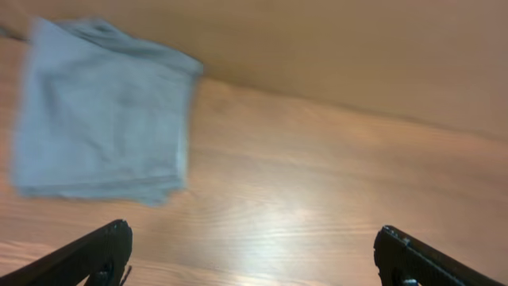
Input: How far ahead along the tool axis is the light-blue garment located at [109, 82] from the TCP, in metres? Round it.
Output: 0.37 m
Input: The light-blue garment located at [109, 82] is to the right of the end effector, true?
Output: No
